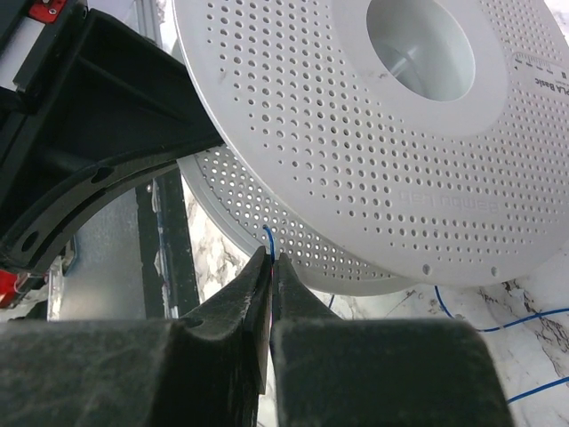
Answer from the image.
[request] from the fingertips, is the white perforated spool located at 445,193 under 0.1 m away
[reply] yes
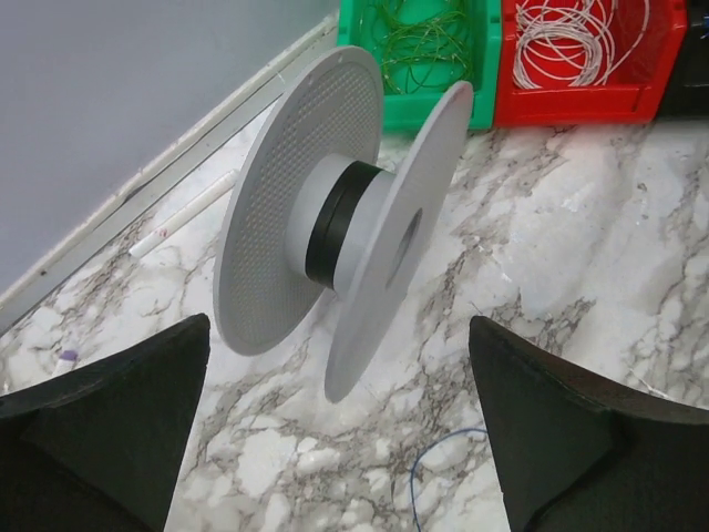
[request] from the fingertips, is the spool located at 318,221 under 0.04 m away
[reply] no
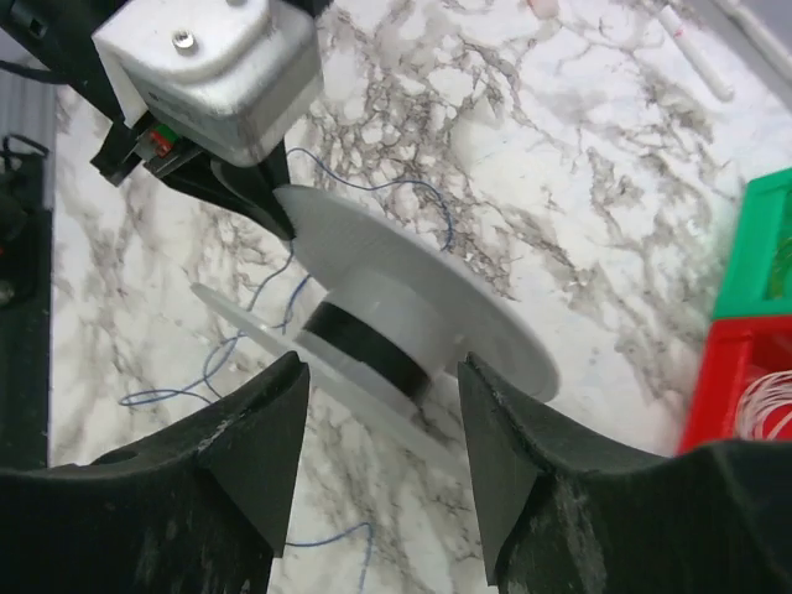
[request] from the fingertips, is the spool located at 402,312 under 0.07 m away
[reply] no
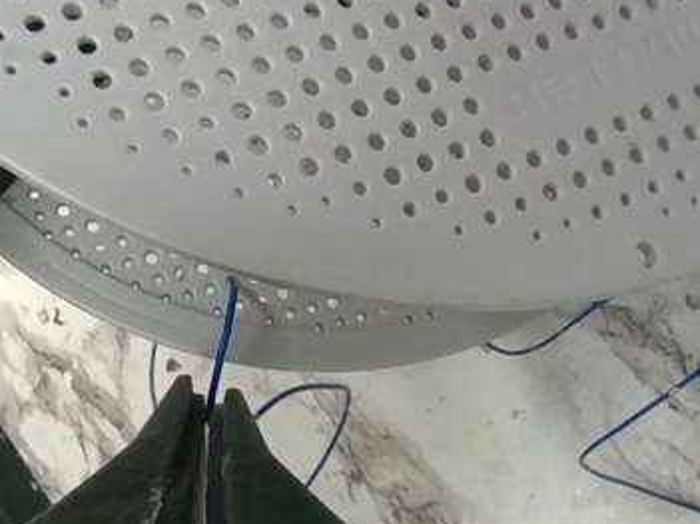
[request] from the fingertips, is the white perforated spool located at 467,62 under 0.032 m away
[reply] no
